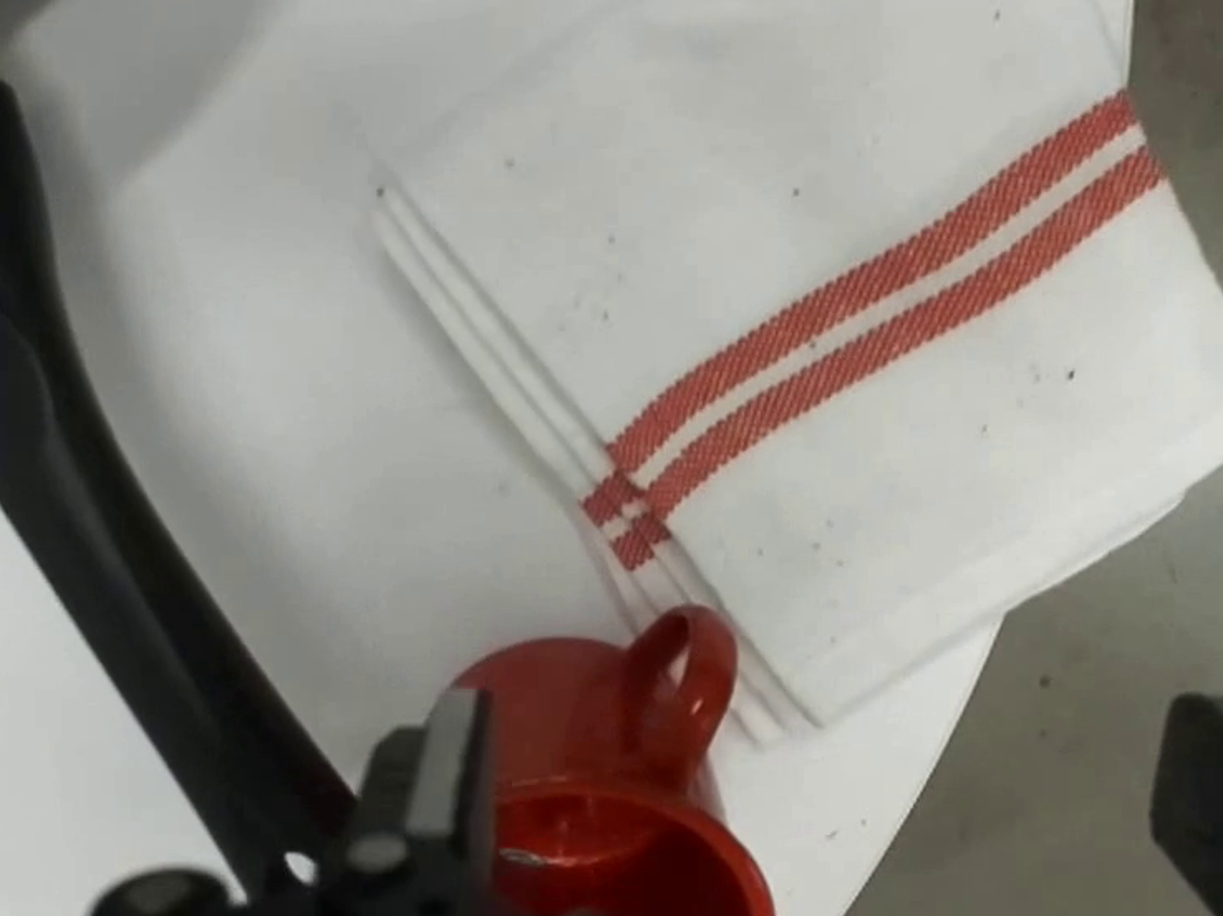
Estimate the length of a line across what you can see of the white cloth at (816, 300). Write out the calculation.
Physical span: about 15.0 cm
Edge pixels: (546, 464), (1131, 110)
Apparent span = sqrt((1131 - 546)^2 + (464 - 110)^2) = 684 px
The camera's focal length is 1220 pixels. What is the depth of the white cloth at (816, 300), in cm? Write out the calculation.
Distance from the camera = focal length * physical span / apparent span = 1220 * 15.0 / 684 = 26.8 cm
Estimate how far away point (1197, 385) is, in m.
0.280
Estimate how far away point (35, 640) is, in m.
0.318
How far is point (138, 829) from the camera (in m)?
0.343
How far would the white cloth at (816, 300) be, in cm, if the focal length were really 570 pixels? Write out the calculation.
Distance from the camera = focal length * physical span / apparent span = 570 * 15.0 / 684 = 12.5 cm
